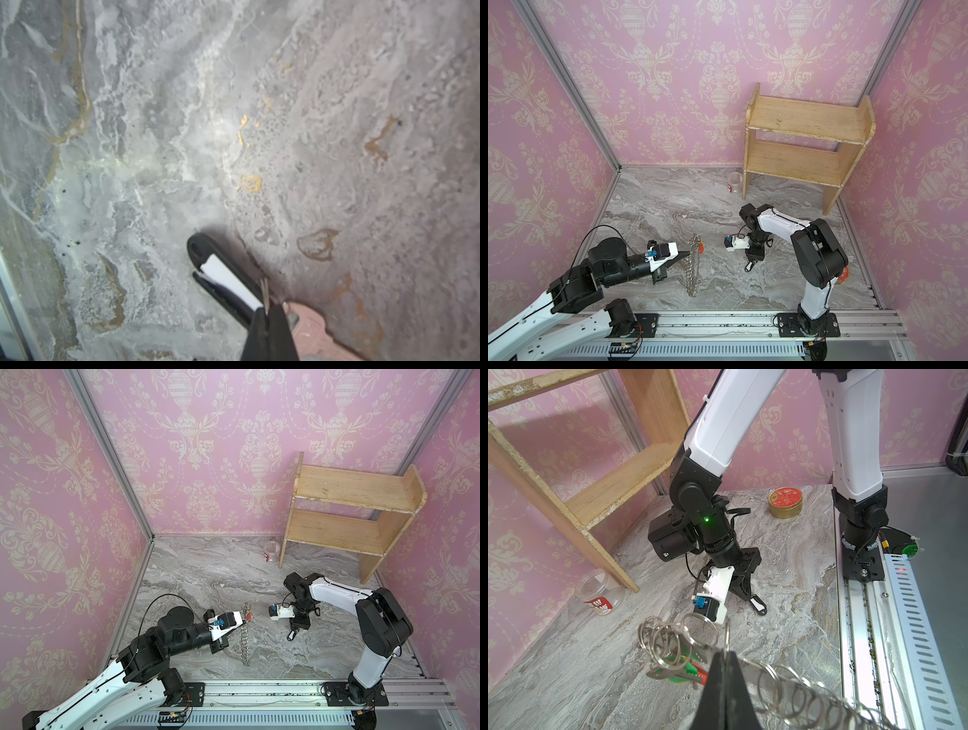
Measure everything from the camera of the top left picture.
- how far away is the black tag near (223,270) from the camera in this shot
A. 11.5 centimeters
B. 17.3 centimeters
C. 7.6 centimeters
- A.
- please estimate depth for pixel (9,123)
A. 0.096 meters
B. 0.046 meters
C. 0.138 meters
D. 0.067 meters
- C.
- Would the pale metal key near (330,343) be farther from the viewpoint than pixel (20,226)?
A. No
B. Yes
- A.
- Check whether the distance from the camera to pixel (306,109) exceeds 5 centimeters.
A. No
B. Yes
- B.
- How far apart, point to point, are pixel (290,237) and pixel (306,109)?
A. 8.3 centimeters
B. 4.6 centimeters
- B.
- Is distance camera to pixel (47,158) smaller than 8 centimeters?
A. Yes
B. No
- B.
